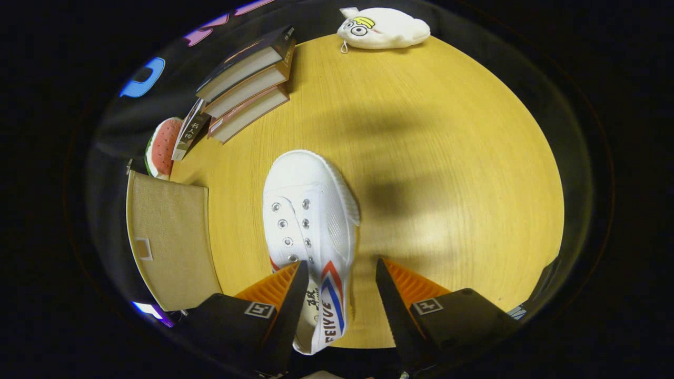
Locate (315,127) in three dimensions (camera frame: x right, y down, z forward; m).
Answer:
(-0.034, -0.104, 0.208)

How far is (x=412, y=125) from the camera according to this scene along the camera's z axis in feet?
0.55

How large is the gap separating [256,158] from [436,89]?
0.929ft

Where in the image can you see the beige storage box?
(168, 242)

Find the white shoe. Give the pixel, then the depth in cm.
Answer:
(310,226), 14.7 cm

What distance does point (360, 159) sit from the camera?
18.2 centimetres

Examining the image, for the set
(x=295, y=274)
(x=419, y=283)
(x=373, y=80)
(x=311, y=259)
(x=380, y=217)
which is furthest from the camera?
(x=373, y=80)

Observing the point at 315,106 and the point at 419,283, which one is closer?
the point at 419,283

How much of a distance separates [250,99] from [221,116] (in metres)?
0.07

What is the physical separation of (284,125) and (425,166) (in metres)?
0.20

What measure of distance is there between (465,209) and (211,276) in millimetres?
420

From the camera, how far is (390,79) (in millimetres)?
186

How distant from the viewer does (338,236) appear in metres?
0.14

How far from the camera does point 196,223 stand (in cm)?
22.4

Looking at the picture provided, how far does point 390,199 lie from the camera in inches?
6.52

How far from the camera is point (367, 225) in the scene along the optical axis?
0.17m

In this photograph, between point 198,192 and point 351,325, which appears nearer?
point 351,325

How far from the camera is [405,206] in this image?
160 mm

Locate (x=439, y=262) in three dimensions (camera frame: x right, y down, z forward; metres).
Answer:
(0.097, 0.076, 0.139)

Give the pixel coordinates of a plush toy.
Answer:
[384,29]
